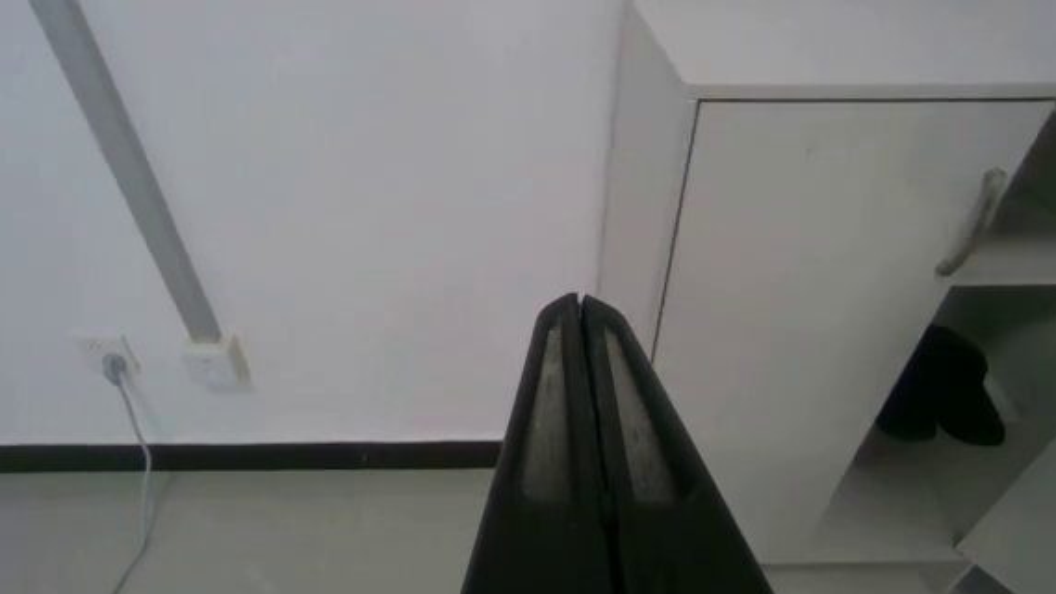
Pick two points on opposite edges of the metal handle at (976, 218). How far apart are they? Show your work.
Physical size ≈ 9.9 cm
Edges: (948, 275), (1001, 171)
Apparent size = √((1001 - 948)² + (275 - 171)²) = 117 px
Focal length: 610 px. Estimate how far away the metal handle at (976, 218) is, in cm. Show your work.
Distance = focal length · physical size / apparent size = 610 · 9.9 / 117 = 51.6 cm
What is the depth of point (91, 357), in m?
1.01
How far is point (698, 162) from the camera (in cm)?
47.3
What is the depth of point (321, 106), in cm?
75.4
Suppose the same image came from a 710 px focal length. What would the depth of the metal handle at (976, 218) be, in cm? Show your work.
Distance = focal length · physical size / apparent size = 710 · 9.9 / 117 = 60.1 cm
